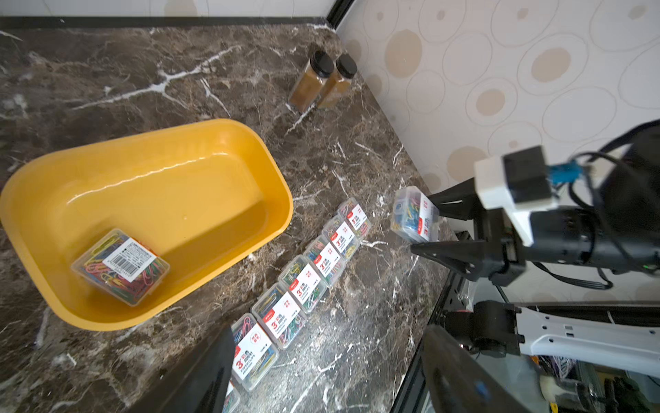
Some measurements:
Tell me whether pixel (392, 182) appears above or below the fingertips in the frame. above
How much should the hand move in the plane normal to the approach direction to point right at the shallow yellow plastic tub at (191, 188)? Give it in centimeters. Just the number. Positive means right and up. [-18.6, -3.4]
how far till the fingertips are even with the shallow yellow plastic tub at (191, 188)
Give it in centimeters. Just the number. 23.1
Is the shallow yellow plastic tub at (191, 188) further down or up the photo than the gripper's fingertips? up
